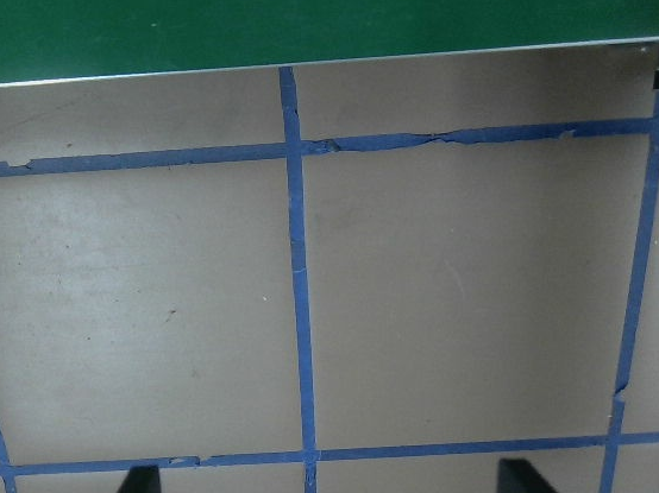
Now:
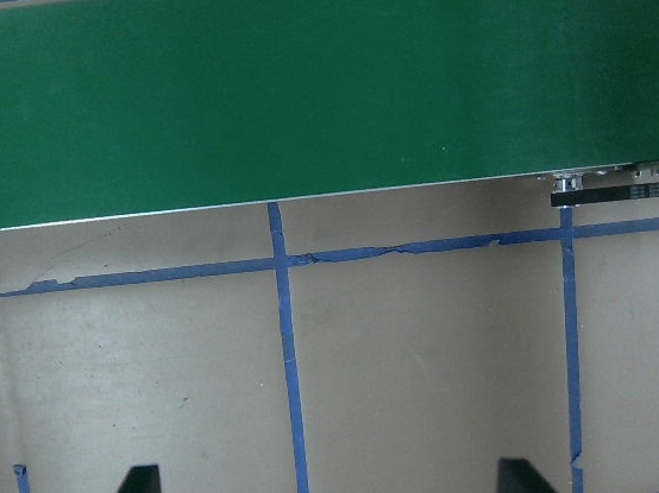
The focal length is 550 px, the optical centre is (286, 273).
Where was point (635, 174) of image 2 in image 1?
out of view
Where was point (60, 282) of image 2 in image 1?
[11, 164]
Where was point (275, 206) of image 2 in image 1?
[289, 73]
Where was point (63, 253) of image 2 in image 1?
[14, 127]
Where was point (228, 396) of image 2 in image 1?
[224, 310]
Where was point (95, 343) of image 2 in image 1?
[61, 243]
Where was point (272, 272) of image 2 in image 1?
[282, 161]
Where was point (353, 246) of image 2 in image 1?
[387, 131]
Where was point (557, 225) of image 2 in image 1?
[649, 114]
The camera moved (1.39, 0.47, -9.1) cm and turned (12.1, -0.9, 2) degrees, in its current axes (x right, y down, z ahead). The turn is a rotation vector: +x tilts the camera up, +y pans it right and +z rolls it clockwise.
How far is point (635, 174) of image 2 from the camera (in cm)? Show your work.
Match in image 1: out of view, so can't triangulate
Depth ≈ 39.7 cm
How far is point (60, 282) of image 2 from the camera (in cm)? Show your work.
Match in image 1: (11, 164)
Lens distortion: small
Without the rotation = (11, 164) rotated by (-12.1, 0.9, -2) degrees = (25, 291)
Shift in x = 25 − 60 = -35 px
Pixels from centre = 25 − 286 = -261 px
Depth = (focal length × move right − pixels from centre × move ahead) / shift = (550 × 1.39 − (-261) × (-9.1)) / (-35) = (764.5 − 2375.1) / (-35) = -1610.6 / (-35) = 46.0 cm
